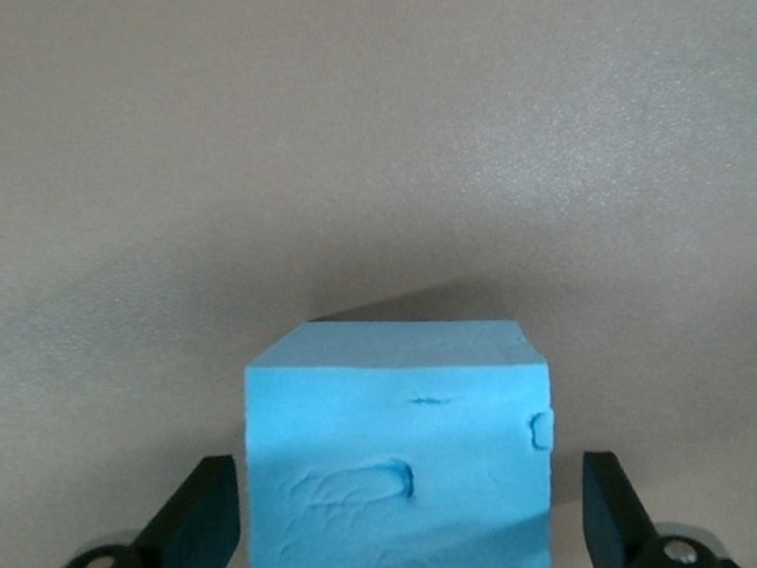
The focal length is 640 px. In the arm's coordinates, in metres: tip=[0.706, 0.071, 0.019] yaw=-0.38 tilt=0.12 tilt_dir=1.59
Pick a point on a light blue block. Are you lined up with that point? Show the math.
Light blue block: at (403, 437)
Where the gripper would land: (410, 470)
Gap right in the picture ≈ 0.004 m
Gap up in the picture ≈ 0.022 m
Picture right, in the arm's axes = (cos(yaw), sin(yaw)) = (cos(-0.38), sin(-0.38)) = (0.929, -0.371)
Picture up, in the arm's axes = (-sin(yaw), cos(yaw)) = (0.371, 0.929)
Move = gap right · picture right + gap up · picture up = 0.004 · (0.929, -0.371) + 0.022 · (0.371, 0.929) = (0.012, 0.019) m
New position = tip + move = (0.706, 0.071) + (0.012, 0.019) = (0.718, 0.090) m
Length of the move = √(0.012² + 0.019²) = 0.022 m
Lined up (within 0.02 m)? 0.022 ≥ 0.02, so no
